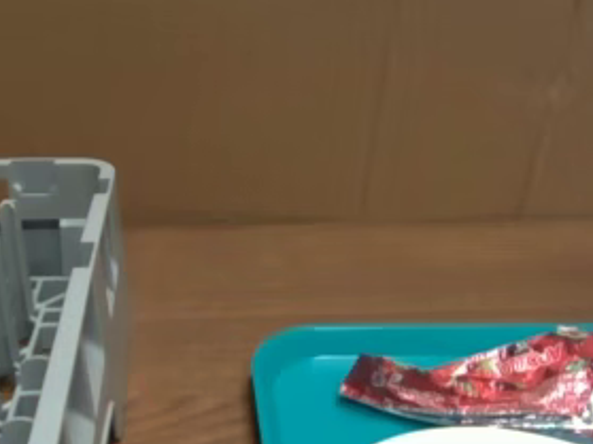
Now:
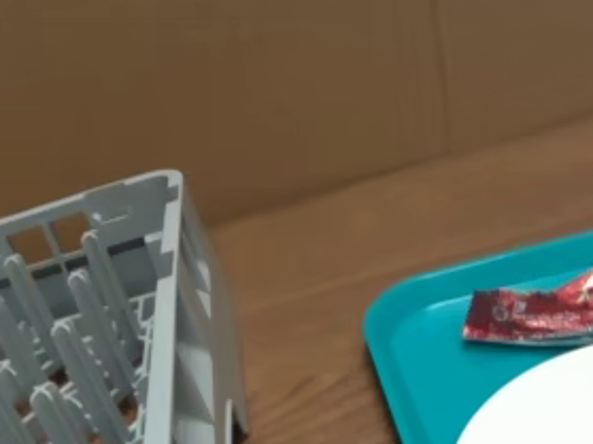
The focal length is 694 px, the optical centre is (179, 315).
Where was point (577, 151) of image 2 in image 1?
[468, 250]
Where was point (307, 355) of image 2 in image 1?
[191, 375]
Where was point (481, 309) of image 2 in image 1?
[362, 371]
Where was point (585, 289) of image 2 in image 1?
[454, 376]
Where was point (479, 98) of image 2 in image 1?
[397, 178]
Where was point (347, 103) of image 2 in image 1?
[282, 147]
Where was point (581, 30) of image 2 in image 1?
[496, 145]
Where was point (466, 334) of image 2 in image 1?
[343, 391]
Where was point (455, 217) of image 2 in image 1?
[353, 281]
